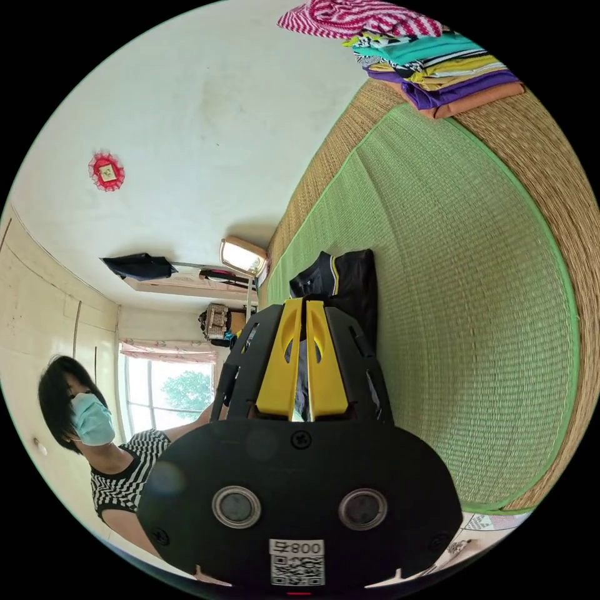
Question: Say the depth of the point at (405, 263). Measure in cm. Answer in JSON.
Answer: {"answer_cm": 28.4}

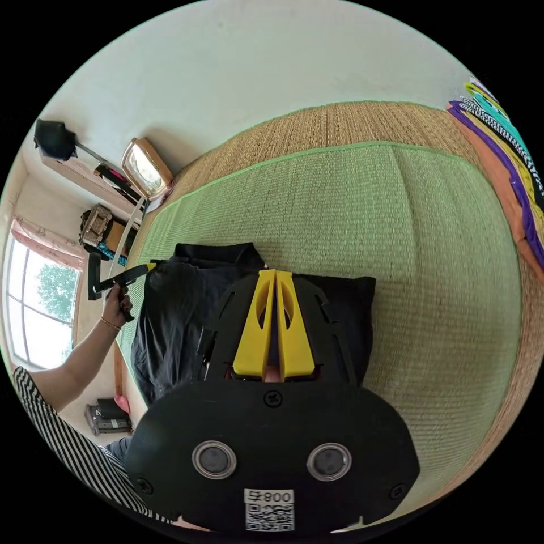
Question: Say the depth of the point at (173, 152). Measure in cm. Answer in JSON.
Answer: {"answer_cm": 63.6}

